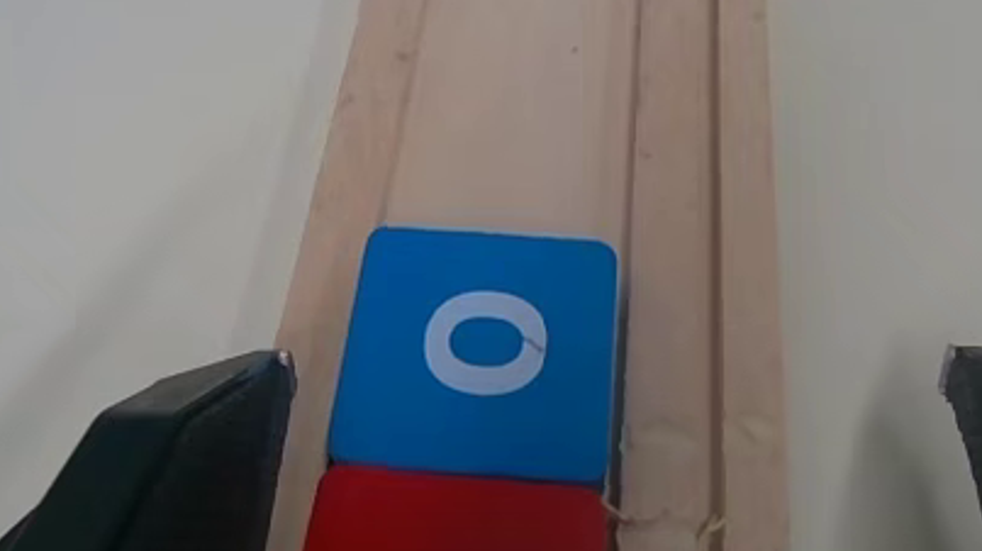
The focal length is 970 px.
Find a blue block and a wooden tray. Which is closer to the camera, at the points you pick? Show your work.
Blue block: at (481, 332), depth ≈ 9.9 cm
Wooden tray: at (556, 71), depth ≈ 12.7 cm
Comparison: 9.9 < 12.7
Answer: blue block
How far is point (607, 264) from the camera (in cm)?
10.2
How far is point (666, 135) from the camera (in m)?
0.120
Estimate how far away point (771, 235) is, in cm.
11.2
